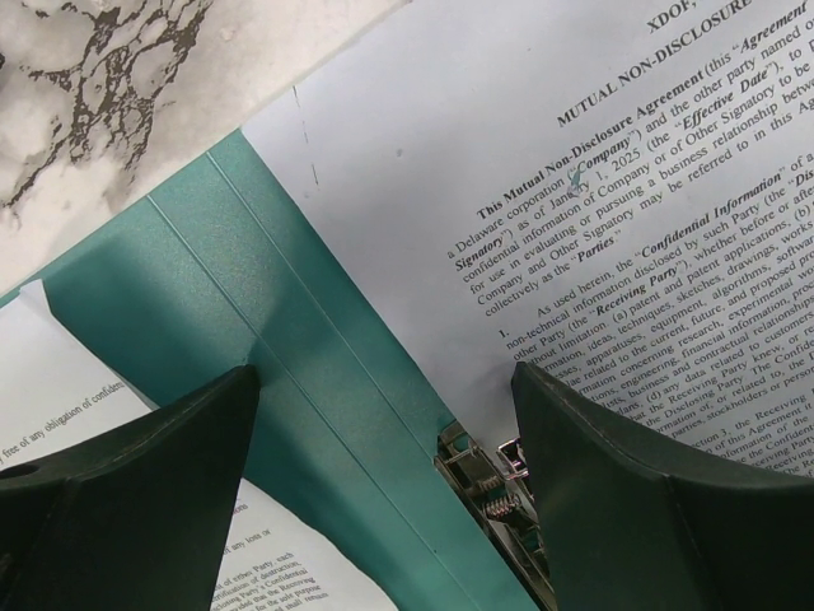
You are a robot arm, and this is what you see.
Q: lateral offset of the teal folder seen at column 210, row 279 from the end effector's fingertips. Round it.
Left 5 centimeters
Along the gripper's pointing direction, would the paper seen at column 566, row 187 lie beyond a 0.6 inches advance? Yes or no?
Yes
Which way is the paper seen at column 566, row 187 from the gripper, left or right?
Right
